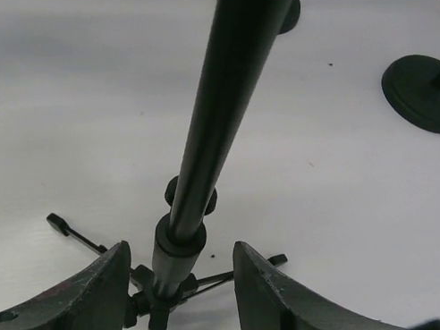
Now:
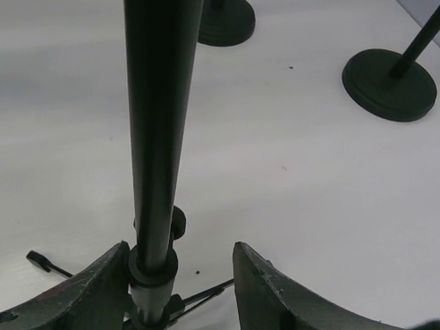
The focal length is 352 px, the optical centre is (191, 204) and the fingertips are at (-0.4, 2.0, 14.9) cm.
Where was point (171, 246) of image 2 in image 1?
[202, 221]
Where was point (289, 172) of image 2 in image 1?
[316, 169]
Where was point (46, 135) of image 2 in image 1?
[76, 103]
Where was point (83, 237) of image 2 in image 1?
[104, 207]
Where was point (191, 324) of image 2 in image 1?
[200, 306]
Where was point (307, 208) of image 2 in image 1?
[330, 207]
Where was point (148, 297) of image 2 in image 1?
[170, 268]
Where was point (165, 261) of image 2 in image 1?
[195, 234]
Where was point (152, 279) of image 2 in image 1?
[179, 249]
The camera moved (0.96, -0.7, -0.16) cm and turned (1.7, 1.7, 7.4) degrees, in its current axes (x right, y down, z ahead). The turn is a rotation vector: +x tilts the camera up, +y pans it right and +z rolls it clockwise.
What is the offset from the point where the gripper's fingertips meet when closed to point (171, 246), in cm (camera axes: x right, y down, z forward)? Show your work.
Match in image 1: (202, 221)
Lens distortion: small
Without the rotation = (202, 221) rotated by (-1.7, -1.7, -7.4) degrees = (194, 231)
Shift in x = 194 - 171 = 23 px
Pixels from centre = 194 - 191 = 3 px
Depth = (focal length · move right - pixels from centre · move ahead) / shift = (352 · 0.96 - 3 · (-0.16)) / 23 = (337.92 - (-0.48)) / 23 = 338.4 / 23 = 14.7 cm
Right of the camera = (x - centre x) · depth / focal length = (171 - 191) · 14.7 / 352 = -0.8 cm
Down from the camera = (y - centre y) · depth / focal length = (246 - 204) · 14.7 / 352 = 1.8 cm
Offset = (right, down, depth) - fingertips = (-0.8, 1.8, 14.7) - (-0.4, 2.0, 14.9) = (-0.4, -0.2, -0.2) cm
Would closing now pinch that exact spot? yes
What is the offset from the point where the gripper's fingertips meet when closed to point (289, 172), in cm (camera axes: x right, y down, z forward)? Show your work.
Match in image 1: (316, 169)
Lens distortion: small
Without the rotation = (316, 169) rotated by (-1.7, -1.7, -7.4) degrees = (299, 165)
Shift in x = 299 - 289 = 10 px
Pixels from centre = 299 - 191 = 108 px
Depth = (focal length · move right - pixels from centre · move ahead) / shift = (352 · 0.96 - 108 · (-0.16)) / 10 = (337.92 - (-17.28)) / 10 = 355.2 / 10 = 35.5 cm
Right of the camera = (x - centre x) · depth / focal length = (289 - 191) · 35.5 / 352 = 9.9 cm
Down from the camera = (y - centre y) · depth / focal length = (172 - 204) · 35.5 / 352 = -3.2 cm
Offset = (right, down, depth) - fingertips = (9.9, -3.2, 35.5) - (-0.4, 2.0, 14.9) = (10.3, -5.2, 20.6) cm
Would closing now pinch that exact spot? no
